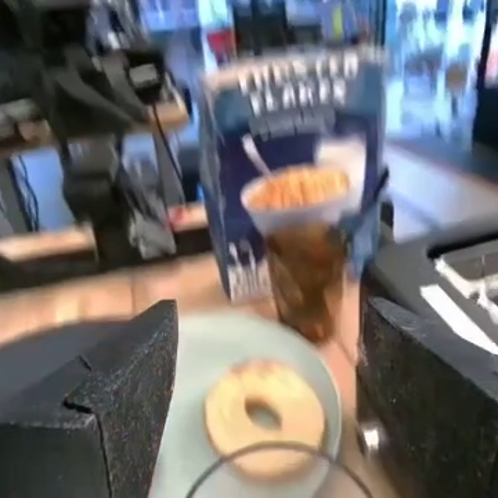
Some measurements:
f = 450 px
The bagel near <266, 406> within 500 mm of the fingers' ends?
yes
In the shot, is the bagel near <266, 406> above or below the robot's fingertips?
below
